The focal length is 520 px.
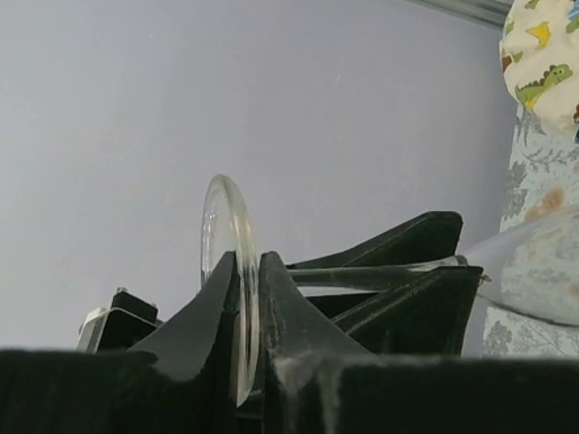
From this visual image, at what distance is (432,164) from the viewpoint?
83.1 cm

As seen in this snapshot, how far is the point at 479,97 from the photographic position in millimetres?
869

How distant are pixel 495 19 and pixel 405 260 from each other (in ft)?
2.76

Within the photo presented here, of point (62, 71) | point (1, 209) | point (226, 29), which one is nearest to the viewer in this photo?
point (1, 209)

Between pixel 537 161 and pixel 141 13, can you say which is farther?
pixel 141 13

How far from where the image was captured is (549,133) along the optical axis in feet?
2.33

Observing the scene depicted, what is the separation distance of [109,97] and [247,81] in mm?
212

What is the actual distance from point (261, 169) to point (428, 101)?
0.30m

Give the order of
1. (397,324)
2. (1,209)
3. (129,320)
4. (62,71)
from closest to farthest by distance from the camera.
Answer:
(397,324) < (129,320) < (1,209) < (62,71)

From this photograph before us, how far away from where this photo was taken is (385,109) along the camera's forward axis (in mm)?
833

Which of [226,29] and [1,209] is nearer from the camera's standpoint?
[1,209]

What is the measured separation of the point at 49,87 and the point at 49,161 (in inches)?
4.58

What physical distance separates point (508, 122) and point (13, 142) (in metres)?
0.78

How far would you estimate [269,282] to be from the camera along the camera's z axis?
4.70 inches

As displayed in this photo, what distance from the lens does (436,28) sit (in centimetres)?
87.9

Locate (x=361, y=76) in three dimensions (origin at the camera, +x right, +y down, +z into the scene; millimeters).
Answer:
(116, -228, 836)

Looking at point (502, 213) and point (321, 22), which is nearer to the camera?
point (502, 213)

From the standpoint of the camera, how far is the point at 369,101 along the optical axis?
831 mm

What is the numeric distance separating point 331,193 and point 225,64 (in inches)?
10.28

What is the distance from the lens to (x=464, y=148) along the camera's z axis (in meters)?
0.85

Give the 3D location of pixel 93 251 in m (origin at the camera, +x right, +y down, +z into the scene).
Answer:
(-0.276, 0.048, 0.709)

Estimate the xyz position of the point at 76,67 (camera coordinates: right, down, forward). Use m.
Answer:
(-0.322, -0.227, 0.750)

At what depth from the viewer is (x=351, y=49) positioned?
842 millimetres
